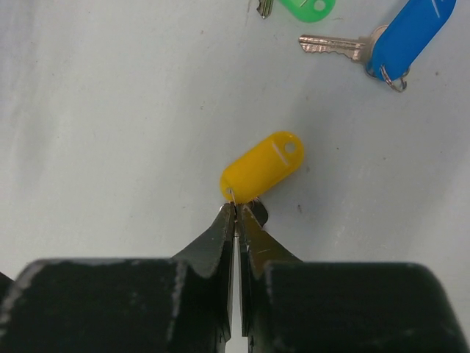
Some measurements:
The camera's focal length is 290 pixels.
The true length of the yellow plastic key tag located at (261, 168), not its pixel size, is five centimetres.
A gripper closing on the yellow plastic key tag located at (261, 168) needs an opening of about two centimetres.
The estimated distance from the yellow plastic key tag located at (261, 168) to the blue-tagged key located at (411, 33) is nine centimetres.
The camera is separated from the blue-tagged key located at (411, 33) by twelve centimetres.
